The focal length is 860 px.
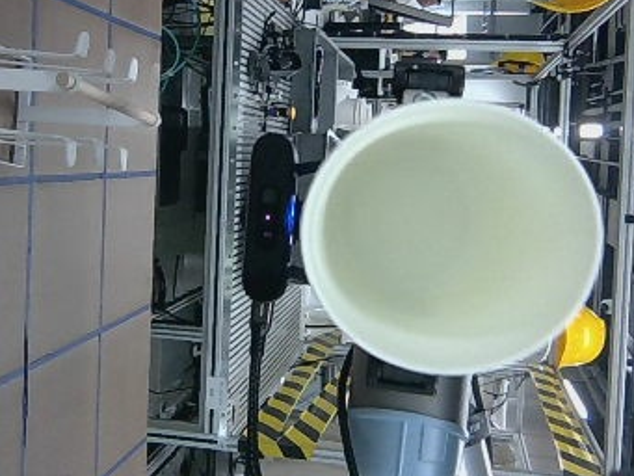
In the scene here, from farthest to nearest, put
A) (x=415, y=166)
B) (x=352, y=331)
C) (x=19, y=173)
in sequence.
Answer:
1. (x=19, y=173)
2. (x=415, y=166)
3. (x=352, y=331)

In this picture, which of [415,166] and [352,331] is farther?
[415,166]

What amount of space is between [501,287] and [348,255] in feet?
0.21

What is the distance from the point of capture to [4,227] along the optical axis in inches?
39.24

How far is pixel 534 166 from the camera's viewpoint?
34.3 centimetres

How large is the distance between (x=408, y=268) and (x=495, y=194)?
47mm

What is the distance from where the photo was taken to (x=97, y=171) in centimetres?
126.1

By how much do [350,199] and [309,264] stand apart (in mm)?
41

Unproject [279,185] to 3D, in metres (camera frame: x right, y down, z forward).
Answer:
(-0.019, -0.028, 0.448)

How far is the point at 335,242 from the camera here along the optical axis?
350 millimetres

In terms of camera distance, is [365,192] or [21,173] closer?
[365,192]

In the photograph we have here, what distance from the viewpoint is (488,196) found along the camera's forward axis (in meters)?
0.36

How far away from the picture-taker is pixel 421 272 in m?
0.37

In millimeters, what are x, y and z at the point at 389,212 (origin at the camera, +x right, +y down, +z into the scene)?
(30, -11, 366)

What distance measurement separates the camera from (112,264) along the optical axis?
134.6 centimetres

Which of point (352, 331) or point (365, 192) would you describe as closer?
point (352, 331)

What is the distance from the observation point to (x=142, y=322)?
1491 millimetres

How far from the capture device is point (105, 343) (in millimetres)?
1333

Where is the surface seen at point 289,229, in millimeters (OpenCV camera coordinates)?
(-15, -4, 448)

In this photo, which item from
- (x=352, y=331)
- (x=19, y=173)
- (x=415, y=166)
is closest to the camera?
(x=352, y=331)

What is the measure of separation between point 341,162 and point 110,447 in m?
1.17

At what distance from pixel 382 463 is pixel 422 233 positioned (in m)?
0.20

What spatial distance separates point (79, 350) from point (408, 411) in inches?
32.68
